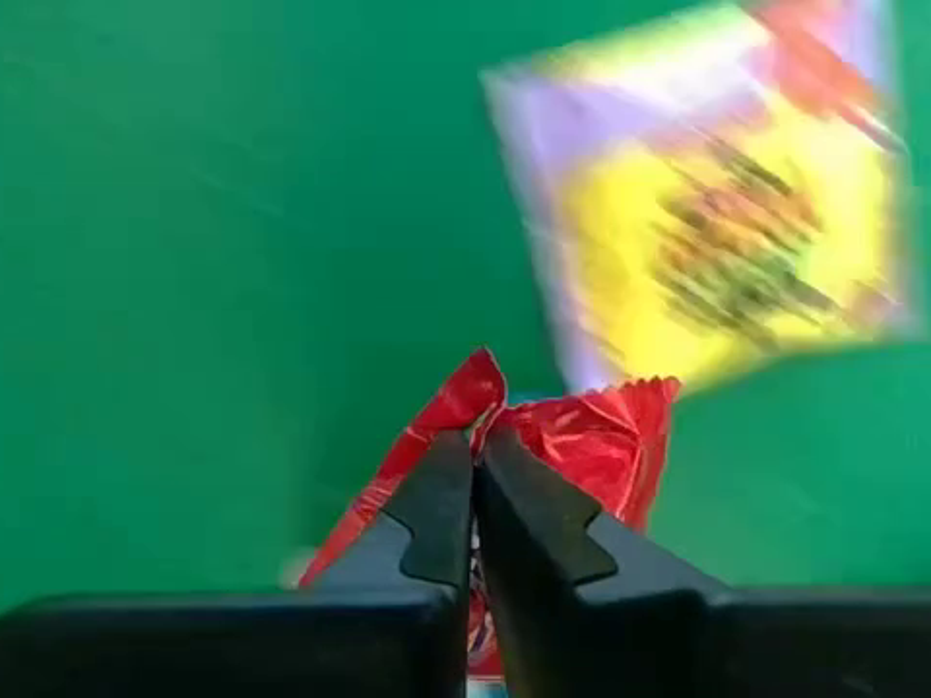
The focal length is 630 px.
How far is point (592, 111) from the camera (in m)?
0.14
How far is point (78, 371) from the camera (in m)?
0.14
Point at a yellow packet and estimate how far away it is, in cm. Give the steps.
Position in the image: (718, 194)
Endpoints: (531, 241), (903, 148)
Span in the image = √((903 − 531)² + (241 − 148)²) = 383 px
True span ≈ 8.9 cm
Depth = focal length × true span / span in the image = 630 × 8.9 / 383 = 14.6 cm
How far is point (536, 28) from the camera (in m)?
0.13
